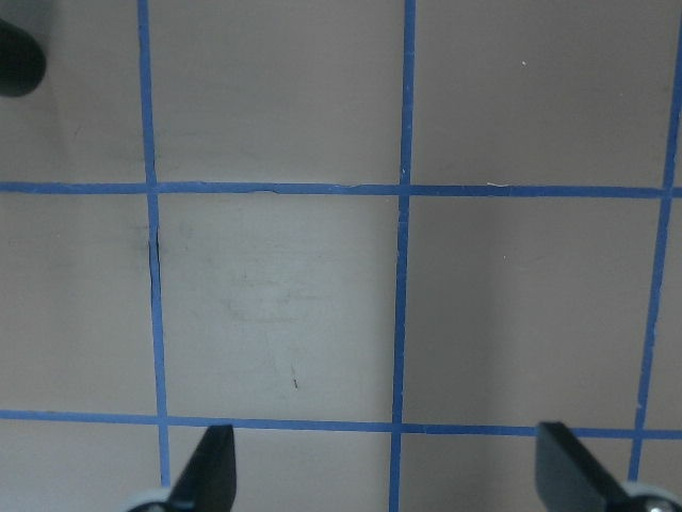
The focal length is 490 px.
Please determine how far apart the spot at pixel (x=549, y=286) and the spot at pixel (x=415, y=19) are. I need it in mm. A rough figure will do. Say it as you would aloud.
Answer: Two hundred seventy-six millimetres.
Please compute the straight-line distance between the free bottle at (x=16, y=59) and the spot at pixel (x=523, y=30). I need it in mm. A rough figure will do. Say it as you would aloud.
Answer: Four hundred forty-two millimetres.
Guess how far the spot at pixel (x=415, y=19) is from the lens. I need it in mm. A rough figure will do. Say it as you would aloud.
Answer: Four hundred thirty-eight millimetres.
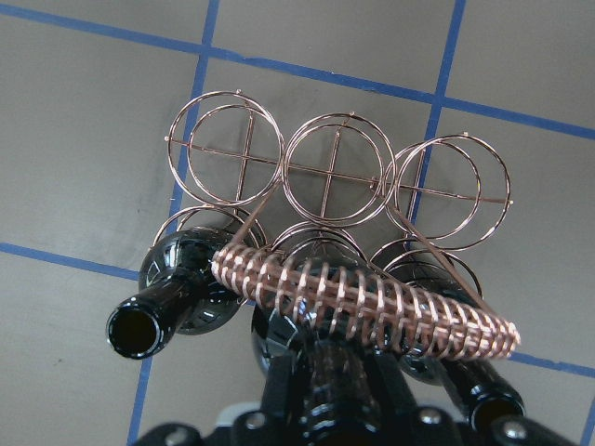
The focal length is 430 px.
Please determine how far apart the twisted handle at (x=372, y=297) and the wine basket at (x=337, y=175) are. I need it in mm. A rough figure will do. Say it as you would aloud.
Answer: Three hundred eighteen millimetres.
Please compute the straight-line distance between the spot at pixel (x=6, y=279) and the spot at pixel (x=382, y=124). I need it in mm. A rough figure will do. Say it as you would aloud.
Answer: Four hundred twenty-six millimetres.
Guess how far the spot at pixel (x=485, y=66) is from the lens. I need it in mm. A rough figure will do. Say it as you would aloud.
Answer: Four hundred twenty-two millimetres.
